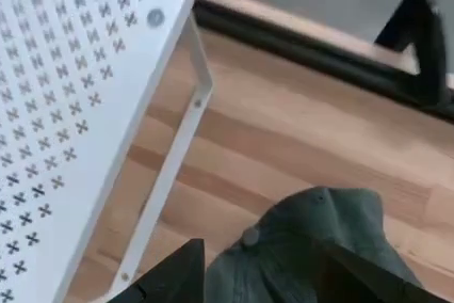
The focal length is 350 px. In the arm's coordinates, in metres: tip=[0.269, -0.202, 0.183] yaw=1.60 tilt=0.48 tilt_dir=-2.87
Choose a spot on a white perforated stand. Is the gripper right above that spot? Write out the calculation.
White perforated stand: at (21, 78)
Spot straight below the gripper: (270, 236)
Offset right in the image ~ -0.132 m
Offset up in the image ~ 0.087 m
Image right, in the arm's axes = (cos(yaw), sin(yaw)) = (cos(1.60), sin(1.60)) = (-0.029, 1.000)
Image up, in the arm's axes = (-sin(yaw), cos(yaw)) = (-1.000, -0.029)
Move = offset right * image right + offset up * image up = -0.132 * (-0.029, 1.000) + 0.087 * (-1.000, -0.029) = (-0.083, -0.135) m
Target = tip + move = (0.269, -0.202) + (-0.083, -0.135) = (0.186, -0.337) m
Distance to move = sqrt((-0.083)**2 + (-0.135)**2) = 0.158 m
Lined up (within 0.02 m)? 0.158 >= 0.02, so no
